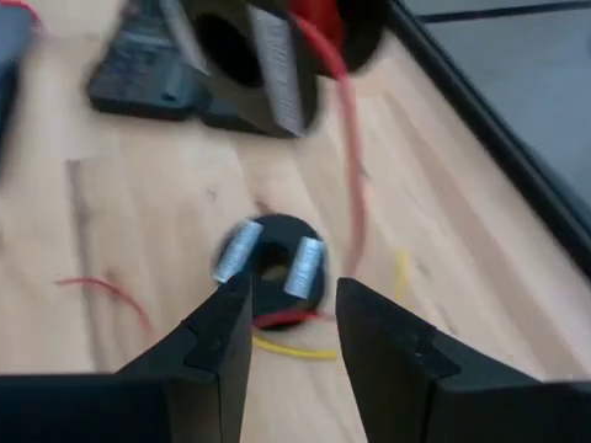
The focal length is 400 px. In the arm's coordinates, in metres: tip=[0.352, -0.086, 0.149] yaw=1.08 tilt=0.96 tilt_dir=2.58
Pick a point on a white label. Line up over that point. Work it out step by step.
White label: at (272, 28)
Where the gripper would land: (253, 400)
Offset right in the image: about -0.012 m (measured in the arm's xy plane; from this camera angle, the point appears right of the landing spot)
Offset up in the image: about 0.054 m
Image right, in the arm's axes = (cos(yaw), sin(yaw)) = (cos(1.08), sin(1.08)) = (0.471, 0.882)
Image up, in the arm's axes = (-sin(yaw), cos(yaw)) = (-0.882, 0.471)
Move = offset right * image right + offset up * image up = -0.012 * (0.471, 0.882) + 0.054 * (-0.882, 0.471) = (-0.053, 0.015) m
New position = tip + move = (0.352, -0.086) + (-0.053, 0.015) = (0.299, -0.071) m
Distance to move = sqrt((-0.053)^2 + 0.015^2) = 0.055 m
Lined up before moving (within 0.02 m)? 0.055 >= 0.02, so no
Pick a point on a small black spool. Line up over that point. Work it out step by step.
Small black spool: at (275, 245)
Where the gripper would land: (253, 400)
Offset right in the image: about 0.009 m
Offset up in the image: about 0.082 m
Image right, in the arm's axes = (cos(yaw), sin(yaw)) = (cos(1.08), sin(1.08)) = (0.471, 0.882)
Image up, in the arm's axes = (-sin(yaw), cos(yaw)) = (-0.882, 0.471)
Move = offset right * image right + offset up * image up = 0.009 * (0.471, 0.882) + 0.082 * (-0.882, 0.471) = (-0.068, 0.047) m
New position = tip + move = (0.352, -0.086) + (-0.068, 0.047) = (0.284, -0.039) m
Distance to move = sqrt((-0.068)^2 + 0.047^2) = 0.083 m
Lined up before moving (within 0.02 m)? 0.083 >= 0.02, so no
